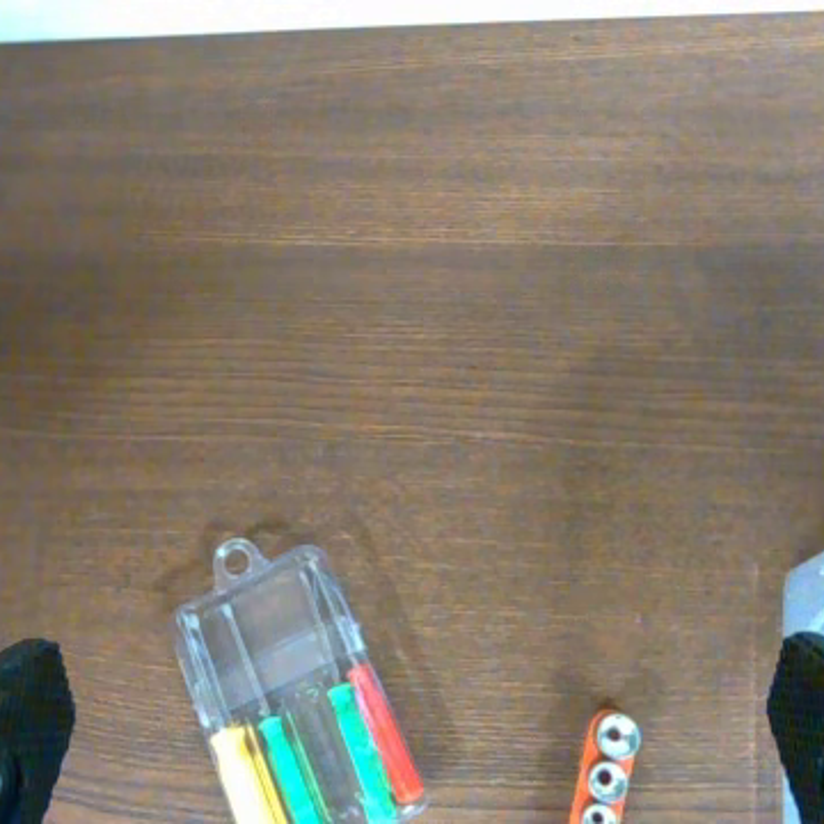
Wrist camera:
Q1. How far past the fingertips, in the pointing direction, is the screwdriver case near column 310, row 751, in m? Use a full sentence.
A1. In the pointing direction, the distance still to close between the jaws and the screwdriver case near column 310, row 751 is 0.137 m.

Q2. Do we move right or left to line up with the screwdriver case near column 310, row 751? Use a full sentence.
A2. In the photo, the screwdriver case near column 310, row 751 is found to the left of the gripper.

